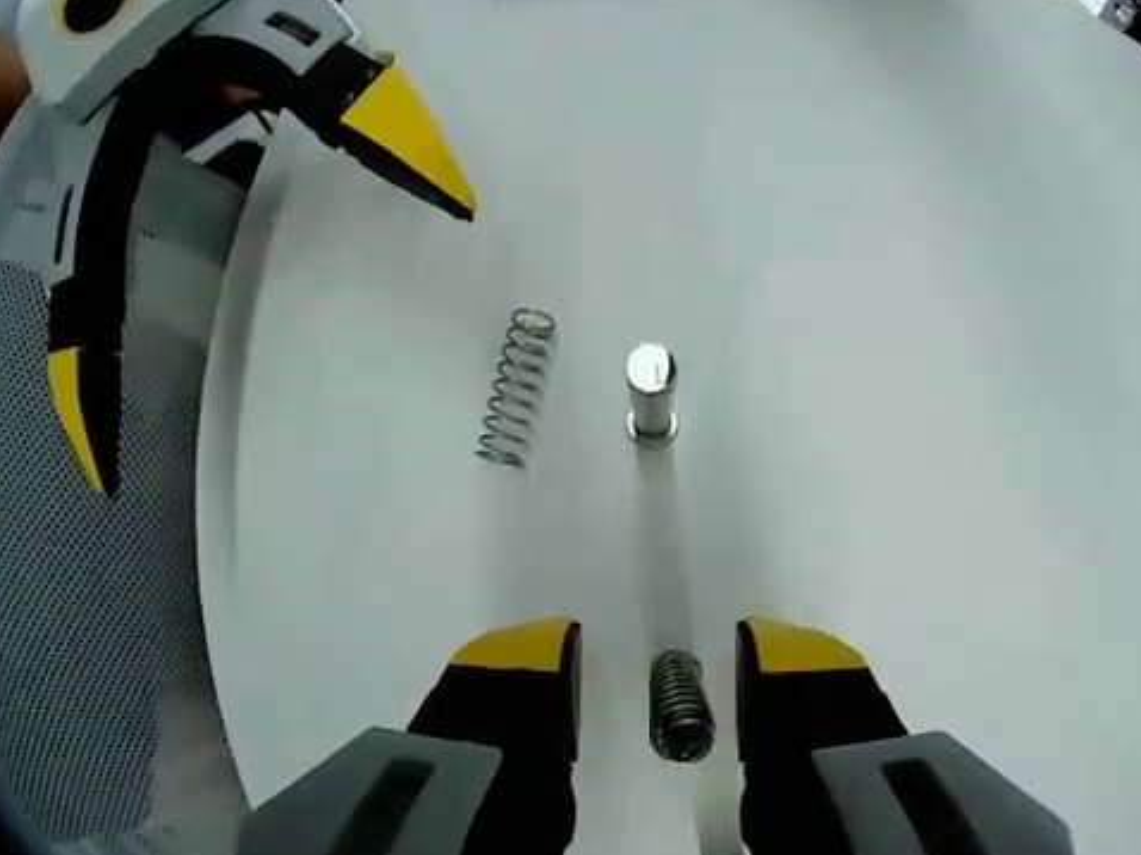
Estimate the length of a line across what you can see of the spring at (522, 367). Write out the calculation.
Actual size ≈ 5.7 cm
Endpoints: (500, 464), (536, 308)
Size in the image = √((536 - 500)² + (464 - 308)²) = 160 px
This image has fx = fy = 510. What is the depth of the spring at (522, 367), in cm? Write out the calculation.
Depth = focal length · actual size / size in the image = 510 · 5.7 / 160 = 18.2 cm
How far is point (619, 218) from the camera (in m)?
0.186
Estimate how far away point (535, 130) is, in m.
0.201
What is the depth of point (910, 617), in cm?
14.5
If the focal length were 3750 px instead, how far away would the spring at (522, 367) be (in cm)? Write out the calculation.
Depth = focal length · actual size / size in the image = 3750 · 5.7 / 160 = 133.6 cm
